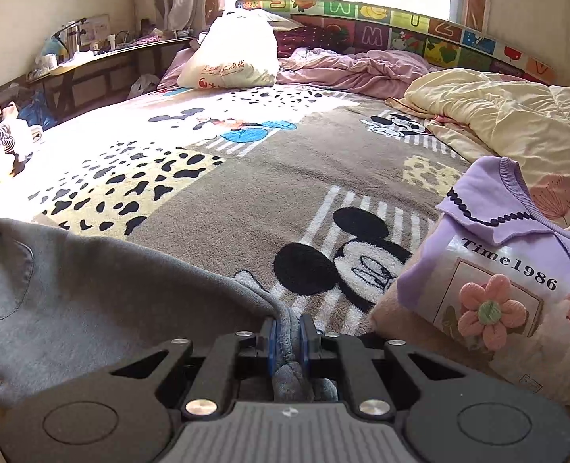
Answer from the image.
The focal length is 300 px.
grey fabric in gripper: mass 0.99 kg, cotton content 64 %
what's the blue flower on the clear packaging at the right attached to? The flower at the right is pink, not blue, and it's on the front of the packaged lavender item.
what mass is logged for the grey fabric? 0.99 kg
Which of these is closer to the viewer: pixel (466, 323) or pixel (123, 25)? Pixel (466, 323).
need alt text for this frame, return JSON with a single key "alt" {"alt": "Black gripper pinching grey fabric in front of a bed with a cartoon mouse print cover"}
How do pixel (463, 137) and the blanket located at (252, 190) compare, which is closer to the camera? The blanket located at (252, 190).
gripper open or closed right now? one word Closed
